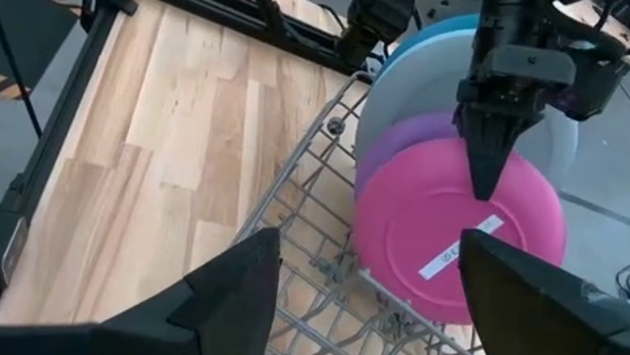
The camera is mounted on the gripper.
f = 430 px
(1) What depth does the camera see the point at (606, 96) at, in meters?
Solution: Looks like 0.327 meters.
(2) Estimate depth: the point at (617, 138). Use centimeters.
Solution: Maybe 364.3 centimeters.
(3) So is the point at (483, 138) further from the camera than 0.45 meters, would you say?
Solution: No
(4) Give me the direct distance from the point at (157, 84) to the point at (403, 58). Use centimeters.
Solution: About 29.9 centimeters apart.
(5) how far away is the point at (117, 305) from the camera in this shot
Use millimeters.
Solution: About 368 millimeters from the camera.
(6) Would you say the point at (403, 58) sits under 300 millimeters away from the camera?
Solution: No
